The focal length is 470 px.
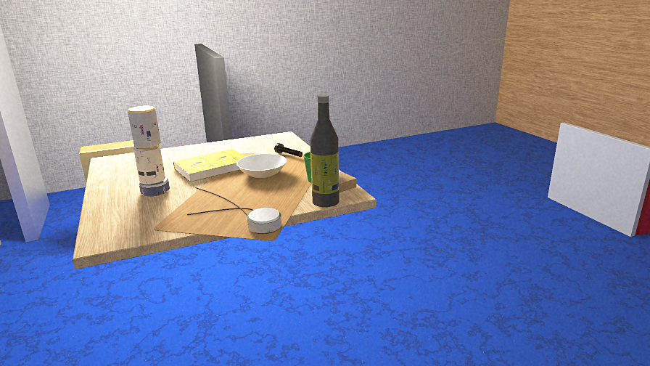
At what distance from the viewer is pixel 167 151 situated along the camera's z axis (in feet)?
5.815

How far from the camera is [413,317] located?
88.81 inches

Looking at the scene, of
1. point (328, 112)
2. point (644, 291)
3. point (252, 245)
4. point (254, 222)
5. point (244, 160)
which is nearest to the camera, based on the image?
point (254, 222)

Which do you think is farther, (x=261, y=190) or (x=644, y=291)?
(x=644, y=291)

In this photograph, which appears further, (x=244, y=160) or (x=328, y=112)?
(x=244, y=160)

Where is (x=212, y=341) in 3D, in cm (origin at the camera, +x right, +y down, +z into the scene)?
(-51.5, 72.4, 213.4)

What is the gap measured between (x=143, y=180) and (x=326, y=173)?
55.0 cm

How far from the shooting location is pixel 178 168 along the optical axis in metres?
1.547

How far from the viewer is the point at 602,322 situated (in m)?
2.191

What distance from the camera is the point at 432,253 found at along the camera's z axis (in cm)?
279.1

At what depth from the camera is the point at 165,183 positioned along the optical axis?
139.2 cm

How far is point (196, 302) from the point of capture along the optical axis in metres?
2.406

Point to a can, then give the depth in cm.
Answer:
(149,165), 134.9 cm

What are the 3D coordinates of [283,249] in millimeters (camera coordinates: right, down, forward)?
(-257, 409, 2878)

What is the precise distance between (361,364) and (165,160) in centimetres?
116.2

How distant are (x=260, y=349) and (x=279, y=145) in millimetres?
963

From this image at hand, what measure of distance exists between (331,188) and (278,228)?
0.644 feet

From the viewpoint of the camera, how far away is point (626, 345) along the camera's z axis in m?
2.052
